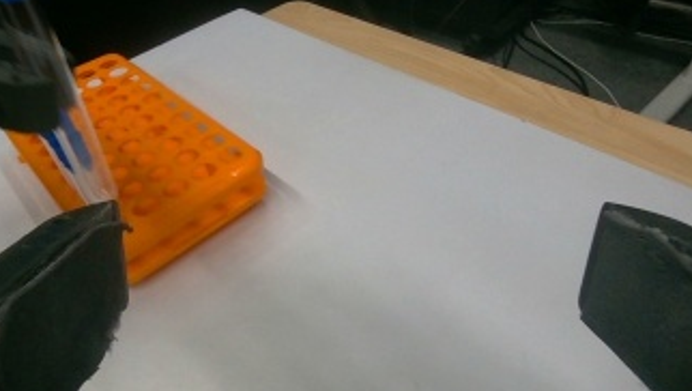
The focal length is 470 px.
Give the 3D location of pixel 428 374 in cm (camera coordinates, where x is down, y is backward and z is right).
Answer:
(9.7, -25.6, 4.4)

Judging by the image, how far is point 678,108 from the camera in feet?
4.580

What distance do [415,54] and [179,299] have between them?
1.249 ft

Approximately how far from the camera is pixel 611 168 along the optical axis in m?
0.363

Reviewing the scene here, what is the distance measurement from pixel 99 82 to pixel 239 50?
0.170 meters

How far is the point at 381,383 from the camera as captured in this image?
25.3 centimetres

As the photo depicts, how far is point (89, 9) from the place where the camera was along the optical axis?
0.963 meters

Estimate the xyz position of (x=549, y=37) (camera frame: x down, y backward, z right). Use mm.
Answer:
(-581, -1776, 740)

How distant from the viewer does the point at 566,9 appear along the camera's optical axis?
75.08 inches

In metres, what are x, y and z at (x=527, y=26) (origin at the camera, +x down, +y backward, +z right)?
(-0.644, -1.838, 0.687)

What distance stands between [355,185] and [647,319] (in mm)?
290

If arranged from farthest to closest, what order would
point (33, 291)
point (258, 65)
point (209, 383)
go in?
point (258, 65), point (209, 383), point (33, 291)

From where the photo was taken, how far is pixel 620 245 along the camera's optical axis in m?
0.082

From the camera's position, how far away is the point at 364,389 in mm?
251

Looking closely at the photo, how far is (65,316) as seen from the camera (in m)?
0.064

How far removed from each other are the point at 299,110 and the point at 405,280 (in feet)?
0.682

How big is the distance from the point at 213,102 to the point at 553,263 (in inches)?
12.99

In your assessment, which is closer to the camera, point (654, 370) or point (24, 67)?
point (654, 370)

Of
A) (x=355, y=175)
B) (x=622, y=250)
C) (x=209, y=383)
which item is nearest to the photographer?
(x=622, y=250)

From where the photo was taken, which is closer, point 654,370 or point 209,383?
point 654,370

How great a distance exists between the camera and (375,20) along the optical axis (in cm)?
163.5

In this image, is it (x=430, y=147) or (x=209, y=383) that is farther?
(x=430, y=147)

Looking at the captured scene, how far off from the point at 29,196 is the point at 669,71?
1814 mm
